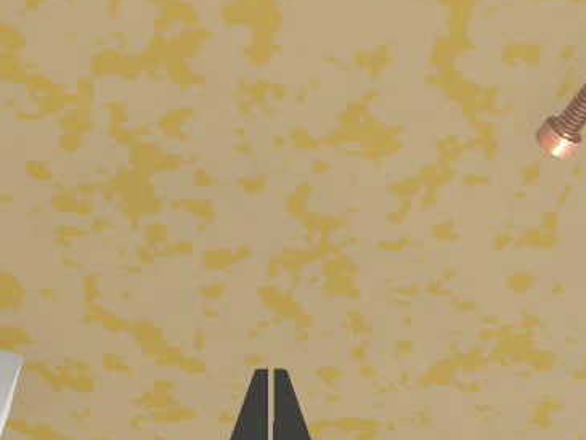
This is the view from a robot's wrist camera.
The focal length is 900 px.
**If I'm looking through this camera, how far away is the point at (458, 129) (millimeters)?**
213 mm

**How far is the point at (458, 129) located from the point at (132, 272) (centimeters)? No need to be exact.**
10 cm

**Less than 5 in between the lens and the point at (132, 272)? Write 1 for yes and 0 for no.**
0

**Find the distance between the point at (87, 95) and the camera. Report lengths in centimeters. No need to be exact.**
21 cm

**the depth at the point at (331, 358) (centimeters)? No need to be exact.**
26 cm

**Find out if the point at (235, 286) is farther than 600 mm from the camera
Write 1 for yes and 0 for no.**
0

